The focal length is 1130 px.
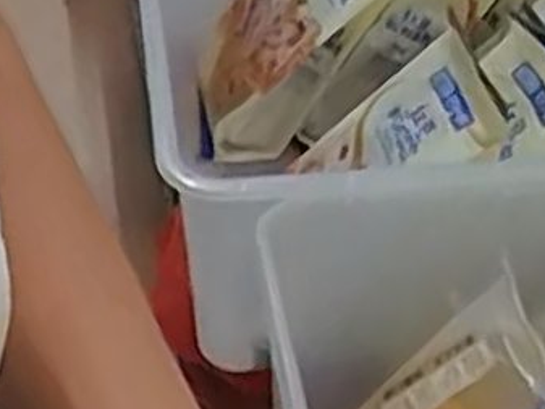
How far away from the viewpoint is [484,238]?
20.30 inches

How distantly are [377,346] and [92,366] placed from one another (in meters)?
0.23

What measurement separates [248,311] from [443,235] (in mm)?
112

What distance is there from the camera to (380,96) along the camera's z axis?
59.0cm

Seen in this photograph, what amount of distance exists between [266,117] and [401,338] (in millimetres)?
208

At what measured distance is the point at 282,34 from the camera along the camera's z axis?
66.9cm

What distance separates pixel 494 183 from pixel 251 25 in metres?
0.24

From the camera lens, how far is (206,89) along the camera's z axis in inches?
28.80

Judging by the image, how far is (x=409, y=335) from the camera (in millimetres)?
534

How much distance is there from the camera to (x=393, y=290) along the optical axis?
0.54m

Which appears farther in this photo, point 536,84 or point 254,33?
point 254,33

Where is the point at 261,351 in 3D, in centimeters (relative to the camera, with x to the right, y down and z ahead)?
(-0.6, 7.5, 57.9)

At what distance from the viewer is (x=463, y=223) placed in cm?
52.0

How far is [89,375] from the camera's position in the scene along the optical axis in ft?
1.10

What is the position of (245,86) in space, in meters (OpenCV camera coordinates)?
(-0.017, -0.073, 0.691)

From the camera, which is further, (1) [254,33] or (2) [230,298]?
(1) [254,33]

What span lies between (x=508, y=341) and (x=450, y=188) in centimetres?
8.4

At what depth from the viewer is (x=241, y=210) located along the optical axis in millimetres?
560

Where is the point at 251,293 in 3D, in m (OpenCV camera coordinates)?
(-0.011, 0.045, 0.574)

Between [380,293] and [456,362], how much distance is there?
0.07m
